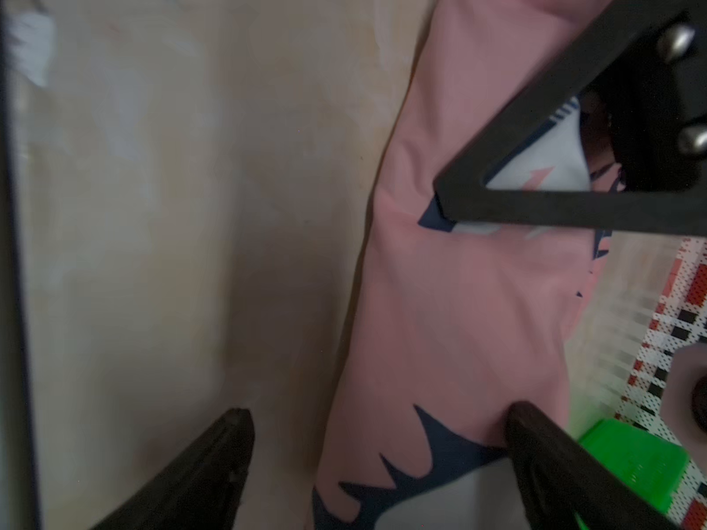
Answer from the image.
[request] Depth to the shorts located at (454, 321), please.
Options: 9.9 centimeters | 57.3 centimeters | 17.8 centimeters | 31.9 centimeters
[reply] 9.9 centimeters
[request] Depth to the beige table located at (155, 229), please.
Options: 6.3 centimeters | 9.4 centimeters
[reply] 9.4 centimeters
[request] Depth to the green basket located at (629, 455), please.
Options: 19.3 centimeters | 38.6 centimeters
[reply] 38.6 centimeters
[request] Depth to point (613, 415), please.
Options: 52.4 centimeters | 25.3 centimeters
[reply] 52.4 centimeters
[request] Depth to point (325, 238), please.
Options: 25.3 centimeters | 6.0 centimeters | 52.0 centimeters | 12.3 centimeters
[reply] 12.3 centimeters
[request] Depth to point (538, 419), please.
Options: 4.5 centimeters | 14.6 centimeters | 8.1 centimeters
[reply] 8.1 centimeters
